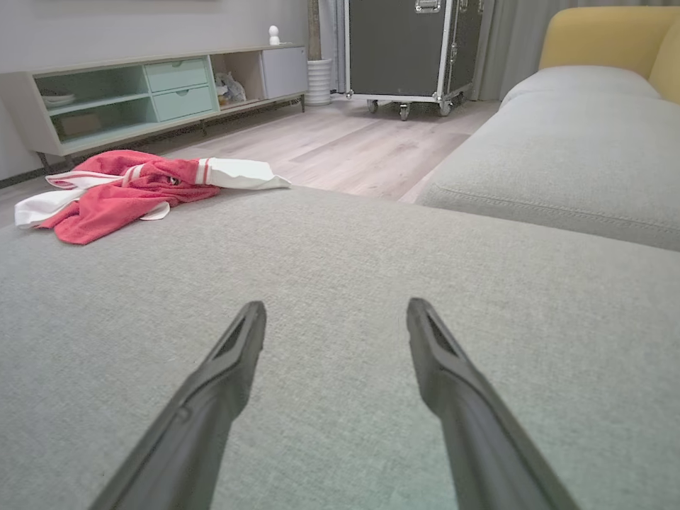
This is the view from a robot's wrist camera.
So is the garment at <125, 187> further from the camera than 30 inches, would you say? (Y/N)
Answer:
N.
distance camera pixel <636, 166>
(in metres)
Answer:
0.542
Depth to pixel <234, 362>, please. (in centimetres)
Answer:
7.9
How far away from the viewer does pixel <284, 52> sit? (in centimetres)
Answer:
270.0
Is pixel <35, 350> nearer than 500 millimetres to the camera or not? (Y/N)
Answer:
Y.
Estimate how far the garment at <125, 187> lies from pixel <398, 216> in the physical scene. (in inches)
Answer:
12.4
